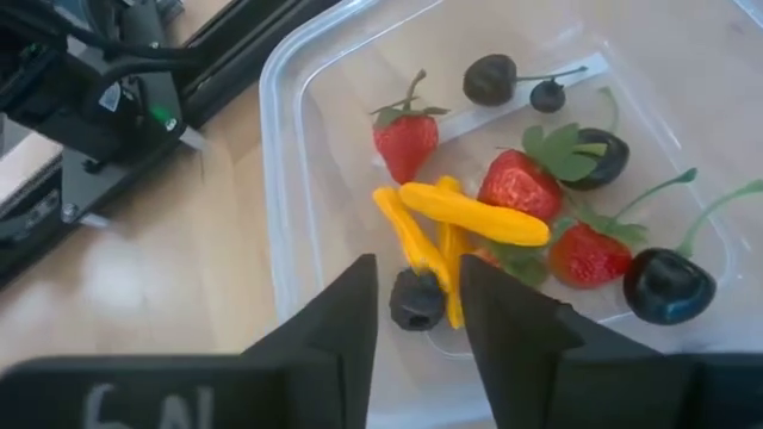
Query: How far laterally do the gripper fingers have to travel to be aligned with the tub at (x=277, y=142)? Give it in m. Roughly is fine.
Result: 0.05 m left
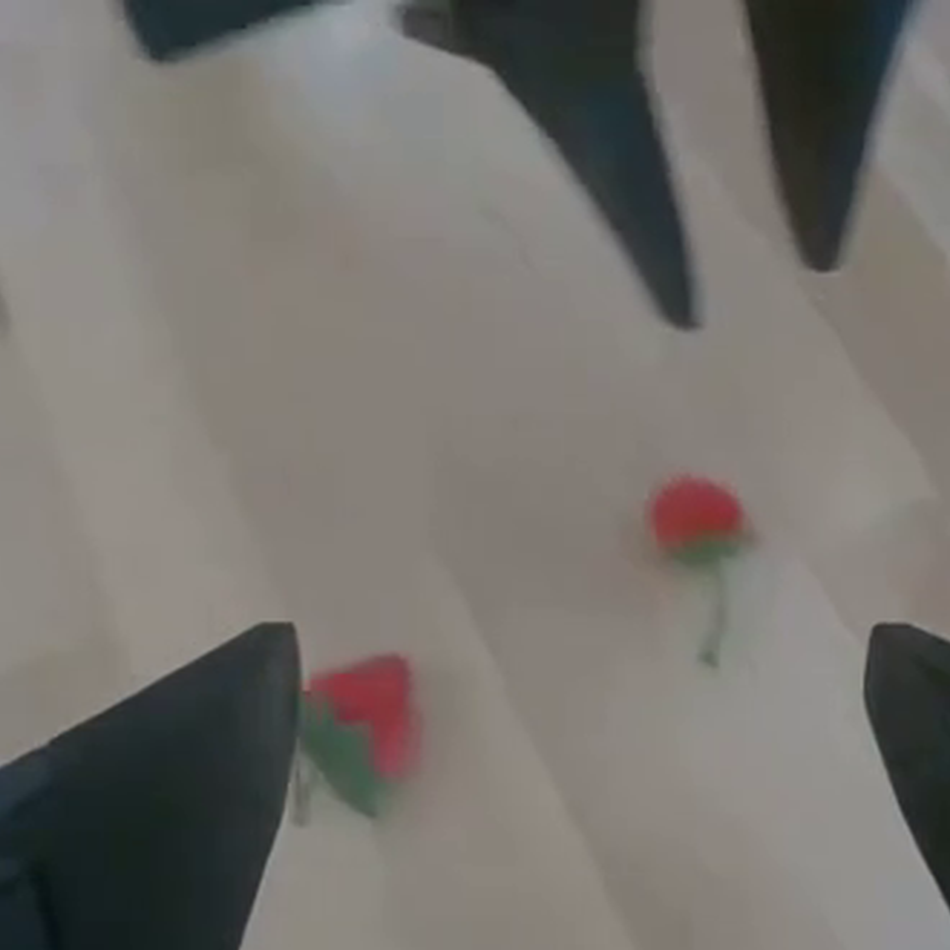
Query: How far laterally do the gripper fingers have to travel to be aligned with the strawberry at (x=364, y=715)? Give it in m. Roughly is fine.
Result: 0.05 m left
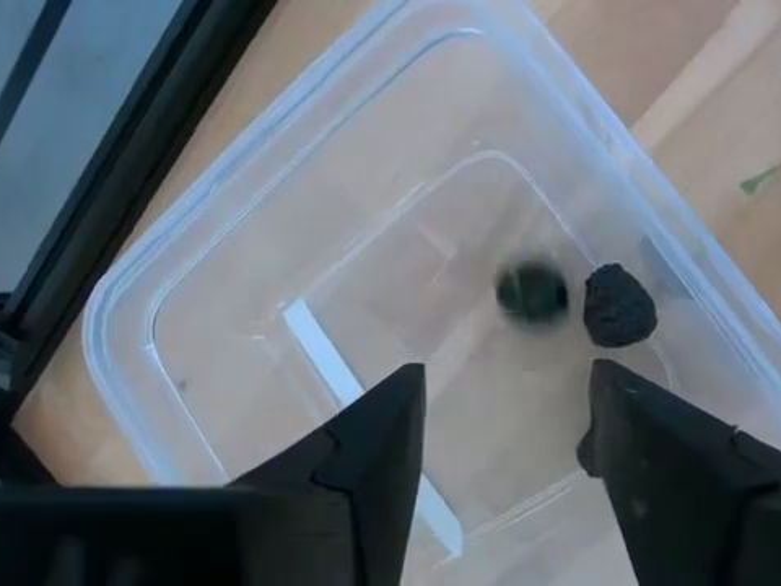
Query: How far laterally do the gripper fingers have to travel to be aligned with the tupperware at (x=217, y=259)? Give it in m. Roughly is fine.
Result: 0.11 m left
